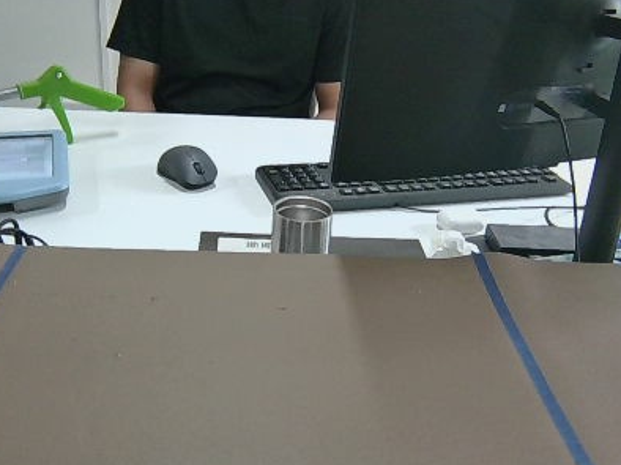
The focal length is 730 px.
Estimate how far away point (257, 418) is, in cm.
44.8
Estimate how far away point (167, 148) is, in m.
1.139
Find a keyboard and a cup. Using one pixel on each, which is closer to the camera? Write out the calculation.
Keyboard: pixel (279, 182), depth ≈ 100.3 cm
Cup: pixel (301, 218), depth ≈ 67.7 cm
Compare the depths: 67.7 < 100.3
Closer to the camera: cup
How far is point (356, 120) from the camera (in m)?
0.676
